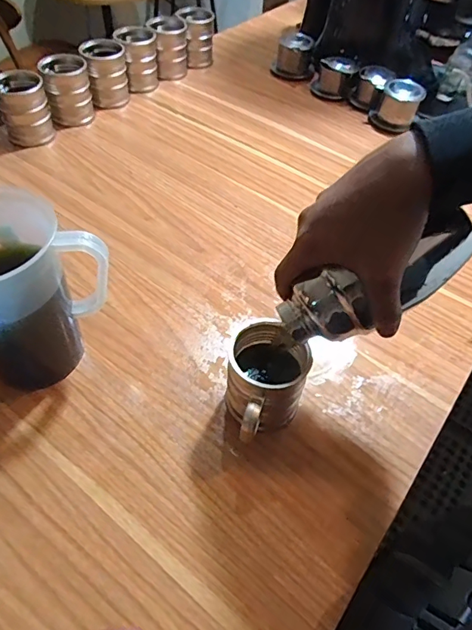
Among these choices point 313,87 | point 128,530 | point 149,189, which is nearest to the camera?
point 128,530

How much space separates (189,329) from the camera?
0.514 meters

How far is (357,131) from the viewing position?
2.677 ft

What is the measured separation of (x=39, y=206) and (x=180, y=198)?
28.8cm

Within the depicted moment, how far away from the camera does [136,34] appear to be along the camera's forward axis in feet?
2.738

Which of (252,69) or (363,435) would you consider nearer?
(363,435)

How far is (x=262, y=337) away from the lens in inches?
17.15

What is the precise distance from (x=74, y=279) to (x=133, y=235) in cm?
10.6

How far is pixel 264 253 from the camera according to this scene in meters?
0.600

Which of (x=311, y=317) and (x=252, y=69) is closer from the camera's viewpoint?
(x=311, y=317)

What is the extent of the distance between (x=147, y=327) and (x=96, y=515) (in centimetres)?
20.4

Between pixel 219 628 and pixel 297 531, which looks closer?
pixel 219 628

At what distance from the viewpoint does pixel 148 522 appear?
1.255 ft

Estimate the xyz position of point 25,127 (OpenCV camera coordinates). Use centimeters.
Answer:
(-33.4, -29.7, 70.5)

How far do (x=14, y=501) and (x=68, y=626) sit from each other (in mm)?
113

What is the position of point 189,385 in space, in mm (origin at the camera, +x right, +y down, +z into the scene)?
(-49, 74, 469)

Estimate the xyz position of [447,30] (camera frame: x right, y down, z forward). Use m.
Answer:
(0.402, -0.541, 0.847)

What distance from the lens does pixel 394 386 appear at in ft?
1.566

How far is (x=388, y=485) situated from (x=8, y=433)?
1.188 feet

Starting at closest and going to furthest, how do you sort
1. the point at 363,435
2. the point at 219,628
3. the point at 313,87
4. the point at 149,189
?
the point at 219,628 < the point at 363,435 < the point at 149,189 < the point at 313,87

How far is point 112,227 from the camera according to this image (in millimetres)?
613

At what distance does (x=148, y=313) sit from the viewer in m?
0.525

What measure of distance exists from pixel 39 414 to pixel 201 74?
2.555ft
